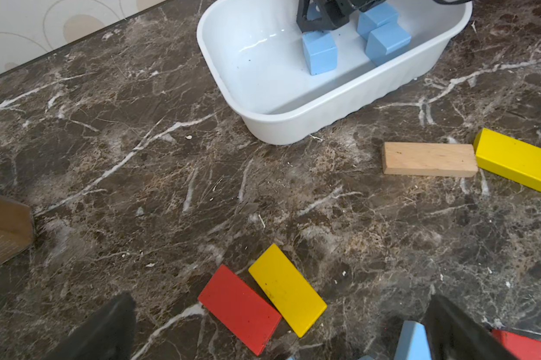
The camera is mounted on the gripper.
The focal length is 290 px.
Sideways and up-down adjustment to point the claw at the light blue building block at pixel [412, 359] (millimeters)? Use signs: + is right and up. (81, -105)
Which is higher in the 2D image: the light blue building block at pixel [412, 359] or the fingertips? the fingertips
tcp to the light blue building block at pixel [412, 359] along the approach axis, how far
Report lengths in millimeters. 42
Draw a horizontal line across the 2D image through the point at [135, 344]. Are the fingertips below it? no
